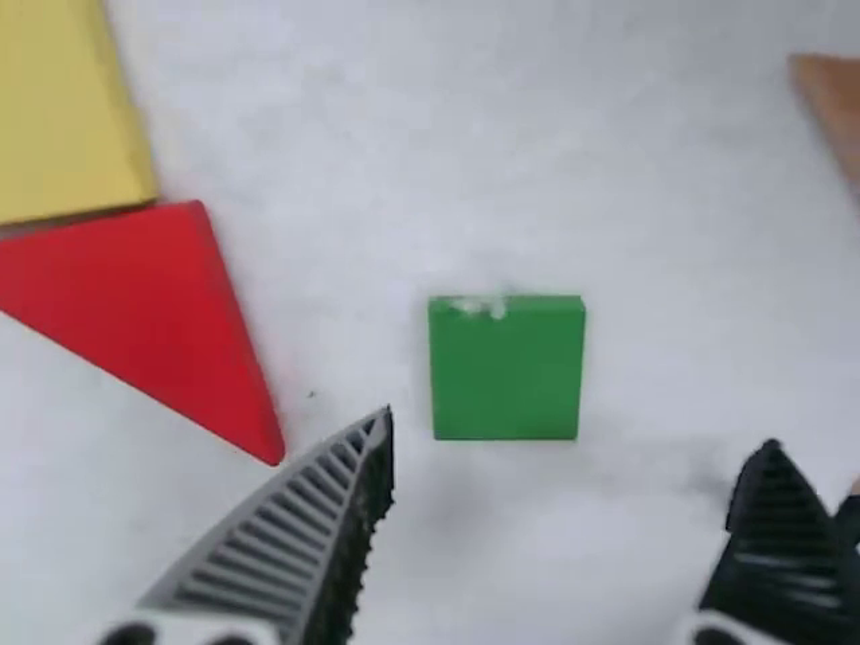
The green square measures 35 mm across.
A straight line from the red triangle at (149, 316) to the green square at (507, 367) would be 84 mm long.
